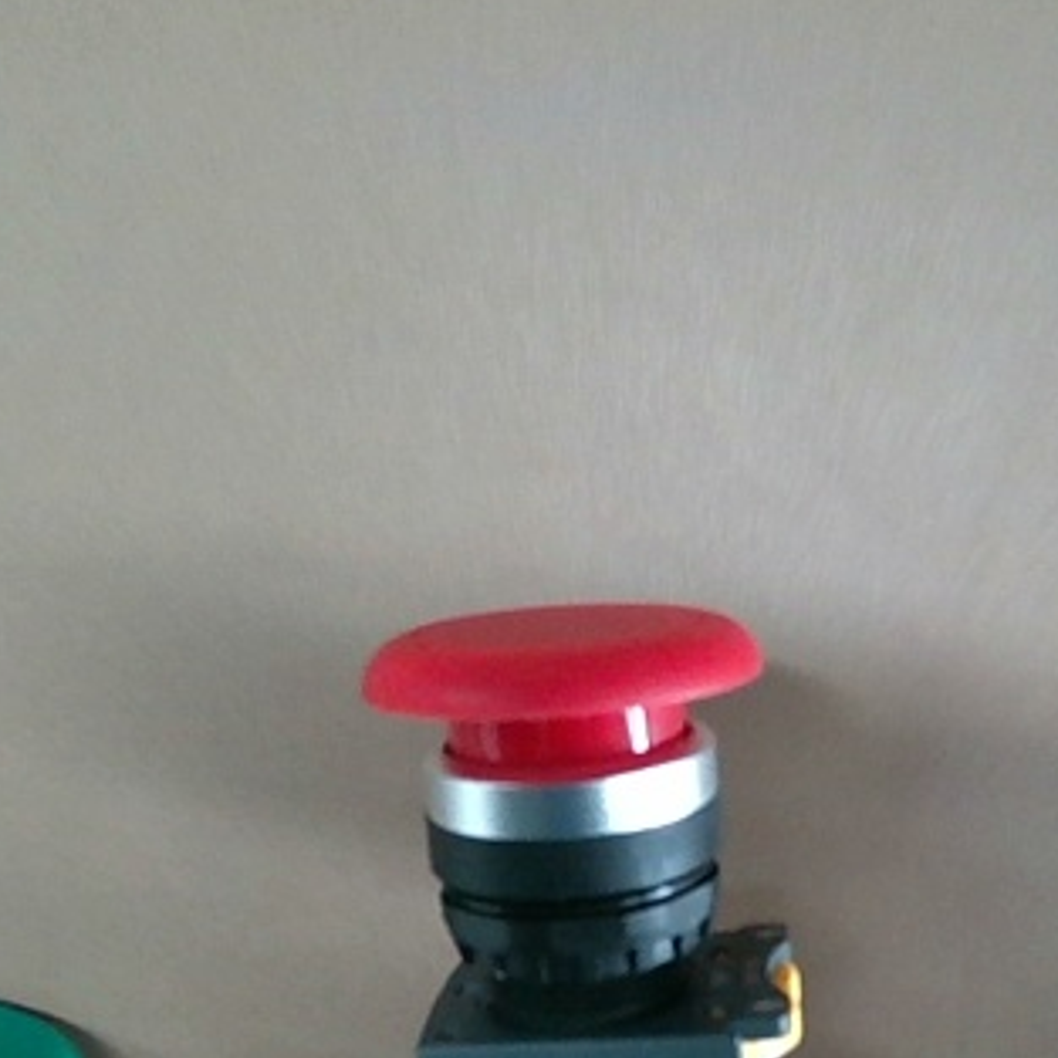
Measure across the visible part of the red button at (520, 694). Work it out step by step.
True size ≈ 3.5 cm
Edge pixels: (370, 701), (742, 684)
Size in pixels = √((742 - 370)² + (701 - 684)²) = 372 px
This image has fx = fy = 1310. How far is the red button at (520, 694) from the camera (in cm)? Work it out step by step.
Distance = focal length × true size / size in pixels = 1310 × 3.5 / 372 = 12.3 cm
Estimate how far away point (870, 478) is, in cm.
18.7
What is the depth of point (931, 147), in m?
0.180
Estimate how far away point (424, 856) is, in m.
0.196
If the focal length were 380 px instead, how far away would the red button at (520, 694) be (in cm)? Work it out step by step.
Distance = focal length × true size / size in pixels = 380 × 3.5 / 372 = 3.6 cm
